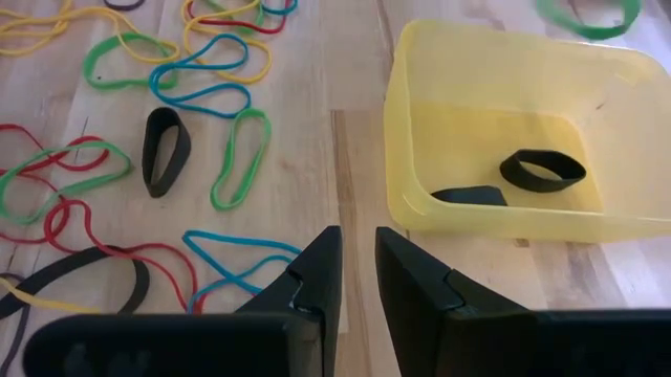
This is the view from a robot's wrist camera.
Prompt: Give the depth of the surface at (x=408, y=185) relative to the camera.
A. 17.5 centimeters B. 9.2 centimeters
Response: A

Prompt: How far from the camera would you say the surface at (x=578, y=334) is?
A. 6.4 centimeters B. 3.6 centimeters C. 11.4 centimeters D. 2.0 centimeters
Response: B

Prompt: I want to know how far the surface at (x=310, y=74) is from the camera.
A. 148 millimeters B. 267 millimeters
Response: B

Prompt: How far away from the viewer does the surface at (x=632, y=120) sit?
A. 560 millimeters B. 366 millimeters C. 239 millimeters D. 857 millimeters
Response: C

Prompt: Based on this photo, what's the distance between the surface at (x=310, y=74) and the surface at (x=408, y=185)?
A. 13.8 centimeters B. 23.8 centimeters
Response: A

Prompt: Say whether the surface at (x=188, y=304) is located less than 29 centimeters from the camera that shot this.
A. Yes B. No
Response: A

